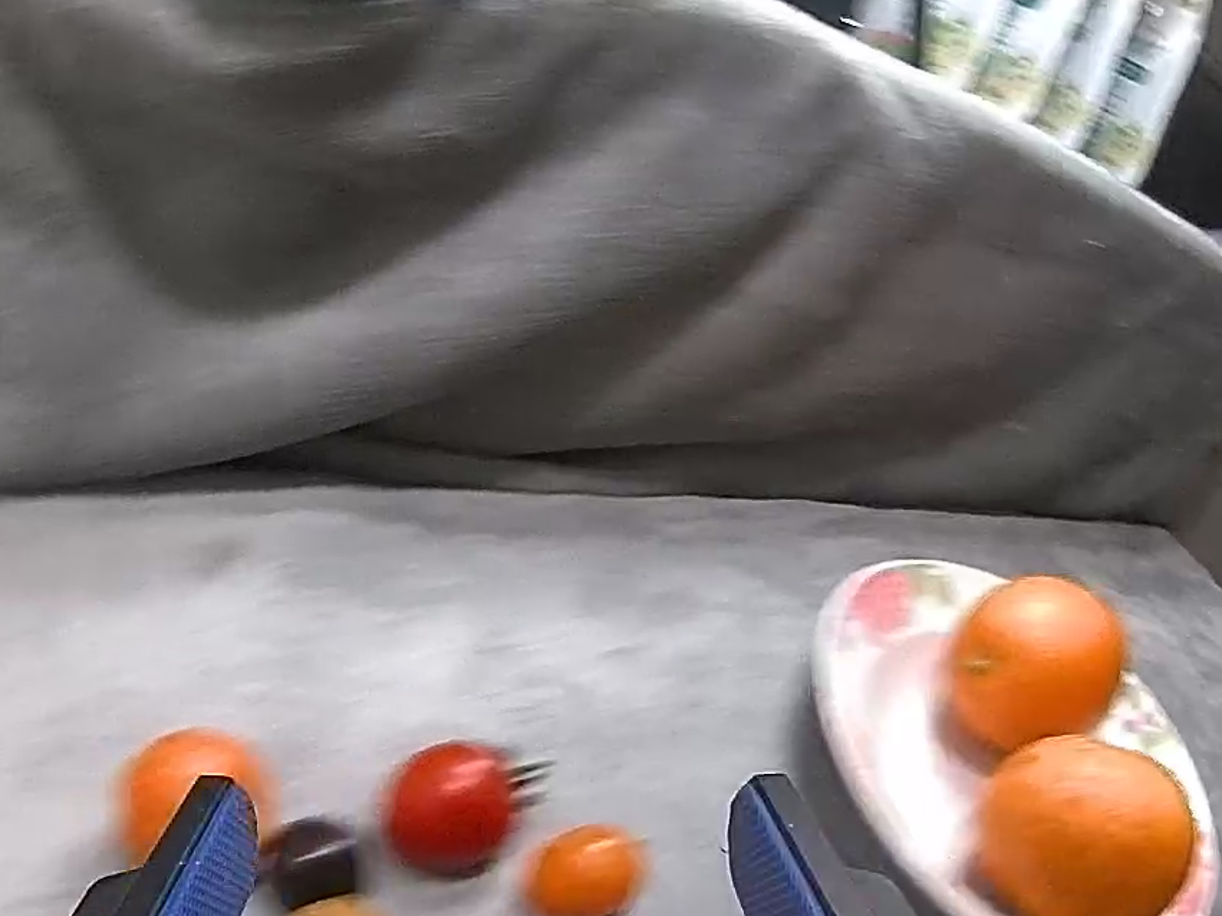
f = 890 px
Considering only width, is the red strawberry @ x=451, y=807 narrow enough to pass between fingers opened to 3 inches? (yes/no) Yes.
To bring the floral plate @ x=872, y=671 to the red strawberry @ x=451, y=807, is the motion to the right or to the left in the image? Left.
